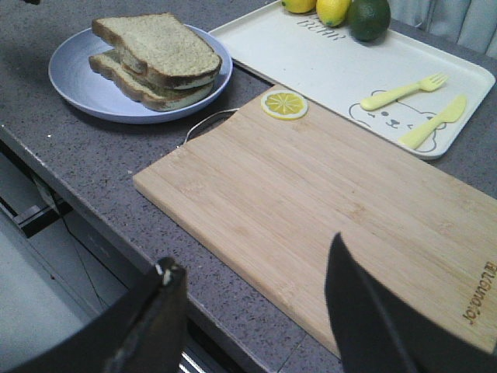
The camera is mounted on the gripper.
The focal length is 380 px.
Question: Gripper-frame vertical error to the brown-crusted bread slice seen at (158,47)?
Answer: Up: 0.056 m

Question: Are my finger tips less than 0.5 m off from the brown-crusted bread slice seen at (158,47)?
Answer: Yes

